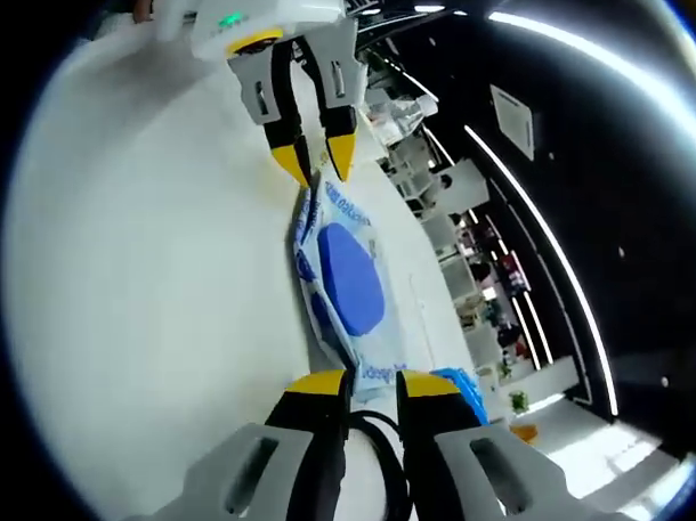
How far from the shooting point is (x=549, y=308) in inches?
142.51

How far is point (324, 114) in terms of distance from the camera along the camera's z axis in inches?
6.63

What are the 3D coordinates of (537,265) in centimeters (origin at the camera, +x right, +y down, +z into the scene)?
(378.0, 7.5, 379.0)

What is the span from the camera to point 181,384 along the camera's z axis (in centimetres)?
7.5

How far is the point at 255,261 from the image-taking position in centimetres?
14.9

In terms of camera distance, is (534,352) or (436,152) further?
(436,152)

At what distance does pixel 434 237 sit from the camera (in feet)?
10.17

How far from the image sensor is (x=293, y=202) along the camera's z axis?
0.22m

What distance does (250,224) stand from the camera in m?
0.16

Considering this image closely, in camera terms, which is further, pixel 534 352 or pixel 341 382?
pixel 534 352

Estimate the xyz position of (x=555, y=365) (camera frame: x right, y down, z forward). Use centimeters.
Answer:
(419.2, 217.0, 327.3)

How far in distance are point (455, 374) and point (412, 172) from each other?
401.9cm

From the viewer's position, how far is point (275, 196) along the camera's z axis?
197mm

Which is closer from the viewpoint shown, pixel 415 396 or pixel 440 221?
pixel 415 396

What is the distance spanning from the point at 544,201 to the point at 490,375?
2.85m

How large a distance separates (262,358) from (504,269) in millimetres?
3616

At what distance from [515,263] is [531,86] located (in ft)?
8.25
